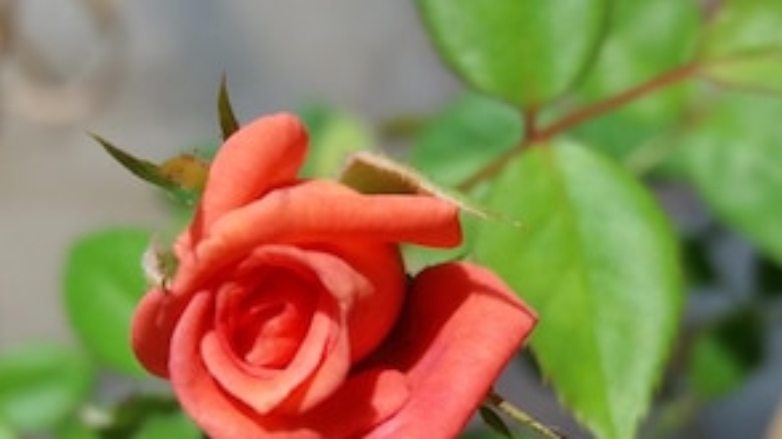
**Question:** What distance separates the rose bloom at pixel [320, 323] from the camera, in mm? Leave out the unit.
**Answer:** 228

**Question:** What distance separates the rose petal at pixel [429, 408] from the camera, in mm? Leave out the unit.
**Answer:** 226

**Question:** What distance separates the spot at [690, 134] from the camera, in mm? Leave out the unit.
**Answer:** 318

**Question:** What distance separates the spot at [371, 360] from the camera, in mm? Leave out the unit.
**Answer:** 239

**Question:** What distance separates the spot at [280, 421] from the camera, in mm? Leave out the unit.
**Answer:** 228

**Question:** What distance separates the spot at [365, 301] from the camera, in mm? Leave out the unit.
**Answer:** 231

